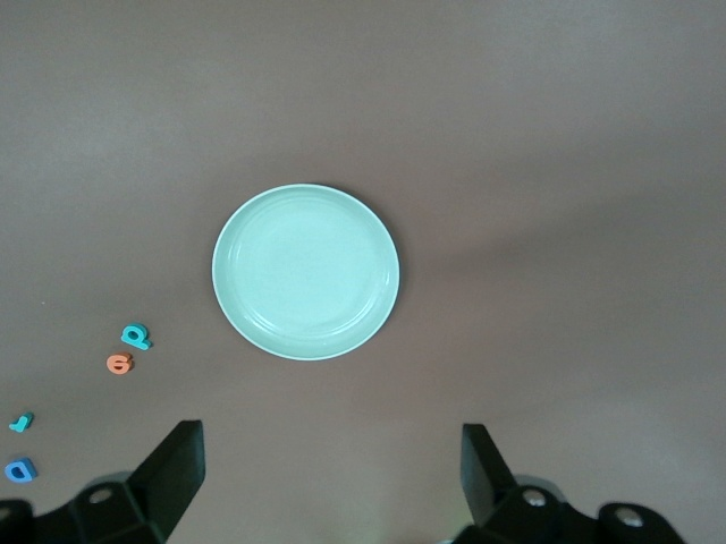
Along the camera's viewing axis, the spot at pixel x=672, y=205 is 479 millimeters out.
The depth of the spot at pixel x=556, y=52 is 428 millimeters.
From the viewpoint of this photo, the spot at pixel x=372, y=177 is 459 millimeters away.
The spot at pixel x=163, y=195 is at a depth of 458 millimeters.
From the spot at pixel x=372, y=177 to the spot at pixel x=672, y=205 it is 332 millimeters.
